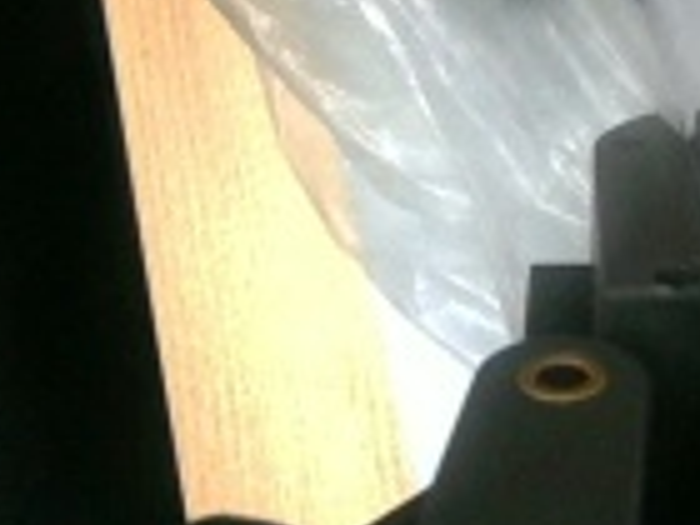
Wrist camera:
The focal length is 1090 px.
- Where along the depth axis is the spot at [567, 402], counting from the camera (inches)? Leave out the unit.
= 2.8
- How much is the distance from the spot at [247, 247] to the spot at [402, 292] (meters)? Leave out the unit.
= 0.030
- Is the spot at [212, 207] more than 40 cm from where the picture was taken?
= No.
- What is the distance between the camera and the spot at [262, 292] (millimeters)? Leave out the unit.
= 155
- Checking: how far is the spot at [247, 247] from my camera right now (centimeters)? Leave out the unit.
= 15.8
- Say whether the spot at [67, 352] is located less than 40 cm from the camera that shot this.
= Yes.
